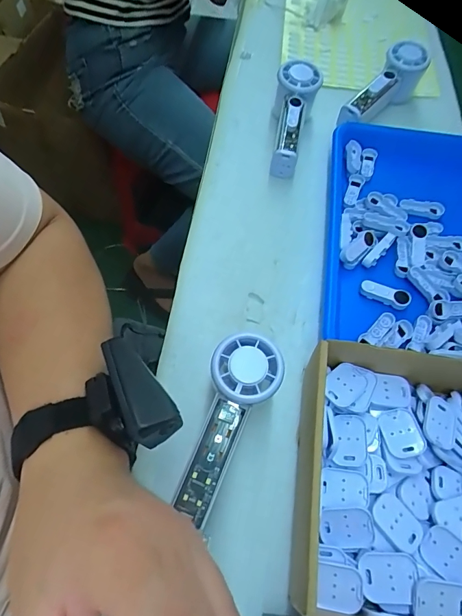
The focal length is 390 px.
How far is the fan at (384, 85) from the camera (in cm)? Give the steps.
Edge pixels: (407, 40), (338, 126)
Real size: about 14.3 cm
Apparent size = sqrt((407 - 338)^2 + (126 - 40)^2) = 110 px
Depth = focal length * real size / apparent size = 390 * 14.3 / 110 = 50.7 cm
